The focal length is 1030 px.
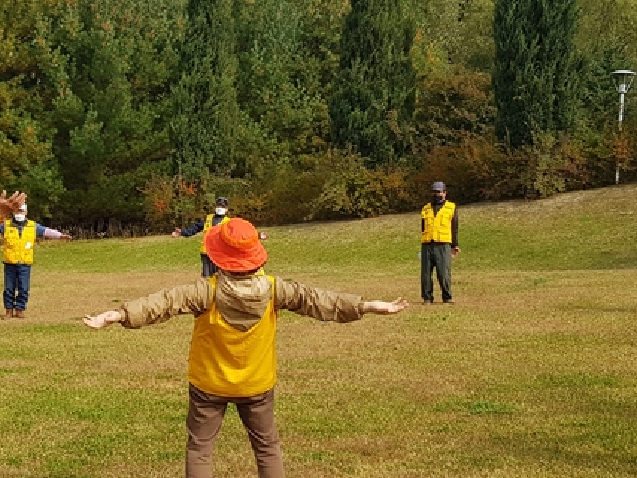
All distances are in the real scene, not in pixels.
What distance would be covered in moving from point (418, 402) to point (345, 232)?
22.7m

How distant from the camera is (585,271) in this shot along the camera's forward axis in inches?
1024

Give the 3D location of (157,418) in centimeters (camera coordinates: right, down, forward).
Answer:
(-158, 176, 1013)

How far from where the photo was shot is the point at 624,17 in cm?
5391

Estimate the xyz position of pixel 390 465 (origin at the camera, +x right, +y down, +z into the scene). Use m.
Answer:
(0.55, 1.81, 8.62)

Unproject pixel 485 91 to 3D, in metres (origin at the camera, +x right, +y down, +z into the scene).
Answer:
(6.08, -5.46, 39.20)

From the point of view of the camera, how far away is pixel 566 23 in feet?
113

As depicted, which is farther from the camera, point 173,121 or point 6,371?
point 173,121

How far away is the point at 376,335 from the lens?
1566 cm

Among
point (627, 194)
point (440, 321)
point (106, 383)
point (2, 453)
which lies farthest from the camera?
point (627, 194)

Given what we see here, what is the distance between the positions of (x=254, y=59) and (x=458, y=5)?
55.7ft

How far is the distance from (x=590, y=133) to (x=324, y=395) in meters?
25.7

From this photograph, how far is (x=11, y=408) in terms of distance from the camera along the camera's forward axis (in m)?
10.5

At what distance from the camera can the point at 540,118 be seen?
34.4m

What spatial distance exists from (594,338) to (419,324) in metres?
2.73

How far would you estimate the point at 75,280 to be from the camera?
27.5 meters

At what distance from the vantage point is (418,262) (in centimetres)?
2991

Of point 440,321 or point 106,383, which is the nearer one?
point 106,383

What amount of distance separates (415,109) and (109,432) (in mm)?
30699

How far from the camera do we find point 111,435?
944 centimetres

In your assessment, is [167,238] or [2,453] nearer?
[2,453]

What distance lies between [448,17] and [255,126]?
1580cm

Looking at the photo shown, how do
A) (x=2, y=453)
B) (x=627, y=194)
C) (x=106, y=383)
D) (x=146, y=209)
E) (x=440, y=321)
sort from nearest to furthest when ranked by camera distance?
(x=2, y=453) < (x=106, y=383) < (x=440, y=321) < (x=627, y=194) < (x=146, y=209)
